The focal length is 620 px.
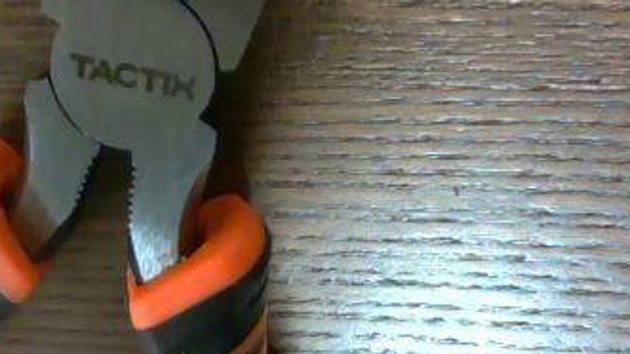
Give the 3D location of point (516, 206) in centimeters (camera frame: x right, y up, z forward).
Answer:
(2.6, -0.4, 8.6)

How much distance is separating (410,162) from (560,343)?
38 mm

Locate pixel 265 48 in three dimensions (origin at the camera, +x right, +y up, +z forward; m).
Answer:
(-0.006, 0.015, 0.074)

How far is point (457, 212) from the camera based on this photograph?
8.5 centimetres

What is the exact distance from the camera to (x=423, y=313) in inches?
3.57

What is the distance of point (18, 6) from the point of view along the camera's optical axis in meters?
0.069

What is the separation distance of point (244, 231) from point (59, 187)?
0.023 m

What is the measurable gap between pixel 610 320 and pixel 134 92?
0.243 ft

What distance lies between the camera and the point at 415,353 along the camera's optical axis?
9.3 centimetres

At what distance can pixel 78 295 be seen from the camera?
0.084m

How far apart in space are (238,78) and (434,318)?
4.5 centimetres

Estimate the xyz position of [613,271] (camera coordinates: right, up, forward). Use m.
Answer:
(0.040, -0.013, 0.091)

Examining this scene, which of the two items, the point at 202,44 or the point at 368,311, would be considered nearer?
the point at 202,44

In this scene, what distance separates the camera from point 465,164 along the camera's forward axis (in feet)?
0.271

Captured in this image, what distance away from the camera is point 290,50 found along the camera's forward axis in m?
0.075

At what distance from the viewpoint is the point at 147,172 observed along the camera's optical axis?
0.070m

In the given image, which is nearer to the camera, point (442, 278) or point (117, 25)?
point (117, 25)

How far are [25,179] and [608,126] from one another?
0.072m

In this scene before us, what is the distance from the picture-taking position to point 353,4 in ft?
0.242

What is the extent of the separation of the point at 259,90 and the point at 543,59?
3.4 cm

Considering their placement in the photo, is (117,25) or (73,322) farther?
(73,322)
